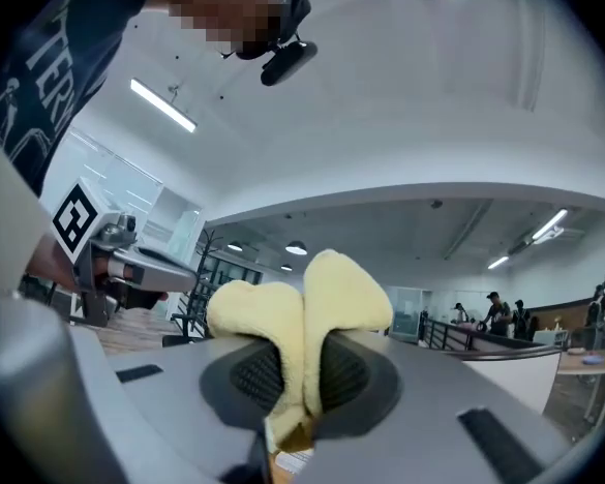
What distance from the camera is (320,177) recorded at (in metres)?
1.566

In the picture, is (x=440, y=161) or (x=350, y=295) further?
(x=440, y=161)

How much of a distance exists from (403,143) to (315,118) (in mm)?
1445

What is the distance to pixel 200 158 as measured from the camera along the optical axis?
8.533 feet

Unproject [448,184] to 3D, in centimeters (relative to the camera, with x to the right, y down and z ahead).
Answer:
(109.3, -43.8, 87.1)

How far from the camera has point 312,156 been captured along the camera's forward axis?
1.796m

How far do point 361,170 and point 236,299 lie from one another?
60.65 inches

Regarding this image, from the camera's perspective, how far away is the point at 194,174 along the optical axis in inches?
102.75

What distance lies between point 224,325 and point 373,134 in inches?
79.20

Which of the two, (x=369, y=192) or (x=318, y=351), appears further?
(x=369, y=192)

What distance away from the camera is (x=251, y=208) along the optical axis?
2.048 meters

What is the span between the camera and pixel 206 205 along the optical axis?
2806 mm

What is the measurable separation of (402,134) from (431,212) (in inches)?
83.11

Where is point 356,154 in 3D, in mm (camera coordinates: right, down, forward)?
(549, -905, 1439)

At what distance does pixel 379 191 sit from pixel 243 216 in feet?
6.168

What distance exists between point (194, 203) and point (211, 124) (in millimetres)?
1464

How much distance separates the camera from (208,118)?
2.051 m

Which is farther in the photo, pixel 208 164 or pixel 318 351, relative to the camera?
pixel 208 164

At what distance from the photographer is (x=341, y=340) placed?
80 millimetres

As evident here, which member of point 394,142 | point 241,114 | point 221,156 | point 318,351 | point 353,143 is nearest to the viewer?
point 318,351

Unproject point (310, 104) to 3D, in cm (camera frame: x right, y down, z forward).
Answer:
(10.6, -198.1, 183.2)

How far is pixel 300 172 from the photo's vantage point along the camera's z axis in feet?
5.853

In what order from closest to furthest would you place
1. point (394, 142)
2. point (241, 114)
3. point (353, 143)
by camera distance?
point (394, 142) → point (353, 143) → point (241, 114)
